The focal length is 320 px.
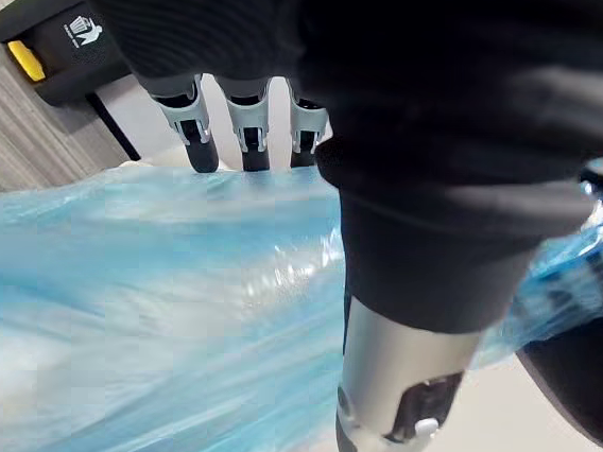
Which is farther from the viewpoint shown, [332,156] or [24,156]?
[24,156]

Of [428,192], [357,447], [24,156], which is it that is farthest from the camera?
[24,156]

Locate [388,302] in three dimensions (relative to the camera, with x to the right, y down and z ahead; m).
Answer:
(0.017, 0.015, 0.062)

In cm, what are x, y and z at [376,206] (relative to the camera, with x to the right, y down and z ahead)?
(1.3, -0.3, 5.6)

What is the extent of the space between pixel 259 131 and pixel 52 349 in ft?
0.416

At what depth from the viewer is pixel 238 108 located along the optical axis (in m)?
0.160

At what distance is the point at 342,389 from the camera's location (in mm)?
79

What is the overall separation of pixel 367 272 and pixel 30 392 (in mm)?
122

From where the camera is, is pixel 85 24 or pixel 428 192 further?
pixel 85 24

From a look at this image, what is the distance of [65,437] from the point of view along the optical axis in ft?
0.365

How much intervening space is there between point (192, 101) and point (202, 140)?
2.8cm

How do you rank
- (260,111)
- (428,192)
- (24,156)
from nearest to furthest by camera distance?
1. (428,192)
2. (260,111)
3. (24,156)

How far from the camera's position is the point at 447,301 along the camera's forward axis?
6.0cm

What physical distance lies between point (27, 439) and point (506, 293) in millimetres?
149

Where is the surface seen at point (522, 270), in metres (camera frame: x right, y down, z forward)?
(0.044, 0.009, 0.063)

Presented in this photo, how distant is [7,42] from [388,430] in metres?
1.390

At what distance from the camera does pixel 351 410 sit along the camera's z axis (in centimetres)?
7.6

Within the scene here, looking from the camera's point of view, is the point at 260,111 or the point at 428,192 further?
the point at 260,111

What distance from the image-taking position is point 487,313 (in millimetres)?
64

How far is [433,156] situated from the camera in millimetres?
52

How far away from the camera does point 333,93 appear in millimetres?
59

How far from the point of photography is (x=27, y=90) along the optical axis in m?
0.989

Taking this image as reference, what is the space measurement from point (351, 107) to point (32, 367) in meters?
0.133
